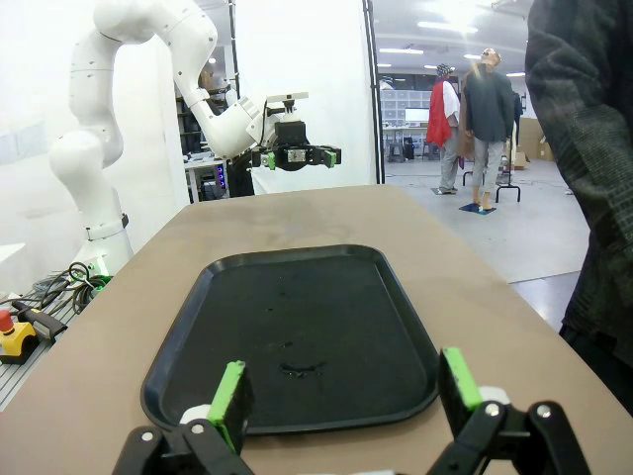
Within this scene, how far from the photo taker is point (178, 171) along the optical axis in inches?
75.52

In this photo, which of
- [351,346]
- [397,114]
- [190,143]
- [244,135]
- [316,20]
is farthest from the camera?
[397,114]

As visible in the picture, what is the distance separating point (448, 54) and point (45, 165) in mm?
5340

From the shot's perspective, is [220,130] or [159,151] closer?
[220,130]

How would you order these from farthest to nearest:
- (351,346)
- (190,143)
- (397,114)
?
(397,114) → (190,143) → (351,346)

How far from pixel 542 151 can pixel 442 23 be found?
3416 millimetres

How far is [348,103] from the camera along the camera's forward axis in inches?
88.05

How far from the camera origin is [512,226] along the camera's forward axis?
308.7cm

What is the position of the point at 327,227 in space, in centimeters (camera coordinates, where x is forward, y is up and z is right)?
(63.9, 3.9, 3.2)

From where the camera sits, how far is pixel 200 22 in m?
0.635

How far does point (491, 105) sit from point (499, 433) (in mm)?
3787

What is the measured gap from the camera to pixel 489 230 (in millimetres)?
3064

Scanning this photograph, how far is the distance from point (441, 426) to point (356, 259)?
0.294 m

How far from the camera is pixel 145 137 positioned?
1757mm

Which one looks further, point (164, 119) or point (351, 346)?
point (164, 119)

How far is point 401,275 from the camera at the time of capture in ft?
1.415

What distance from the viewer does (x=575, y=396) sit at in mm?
205

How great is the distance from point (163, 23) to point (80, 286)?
0.611 m

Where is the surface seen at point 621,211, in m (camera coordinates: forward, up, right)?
(0.241, 0.035, 0.287)

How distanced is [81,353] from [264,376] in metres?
0.223

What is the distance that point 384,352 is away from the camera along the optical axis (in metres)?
0.299

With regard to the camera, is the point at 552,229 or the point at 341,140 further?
the point at 552,229

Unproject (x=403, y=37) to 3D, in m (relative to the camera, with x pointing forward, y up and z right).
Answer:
(4.584, 3.133, 1.375)
